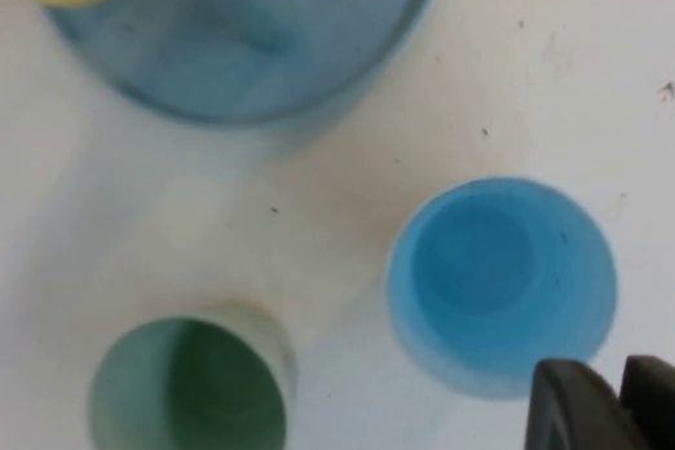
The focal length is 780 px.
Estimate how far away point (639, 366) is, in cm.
10.8
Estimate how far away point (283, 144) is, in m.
0.374
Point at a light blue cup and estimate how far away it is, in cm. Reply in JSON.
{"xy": [502, 274], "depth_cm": 35.9}
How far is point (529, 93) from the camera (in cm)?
35.3
